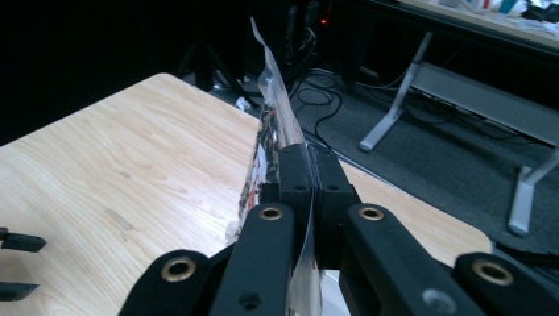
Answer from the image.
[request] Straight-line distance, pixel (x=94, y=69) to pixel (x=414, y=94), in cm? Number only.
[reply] 175.6
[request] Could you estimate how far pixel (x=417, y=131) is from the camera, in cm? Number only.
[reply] 161.3
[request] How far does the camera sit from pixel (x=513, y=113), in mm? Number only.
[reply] 1285
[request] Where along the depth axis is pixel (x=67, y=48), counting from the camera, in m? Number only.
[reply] 1.012
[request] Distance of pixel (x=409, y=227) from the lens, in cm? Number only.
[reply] 46.3
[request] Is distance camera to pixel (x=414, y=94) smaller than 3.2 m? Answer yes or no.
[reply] yes
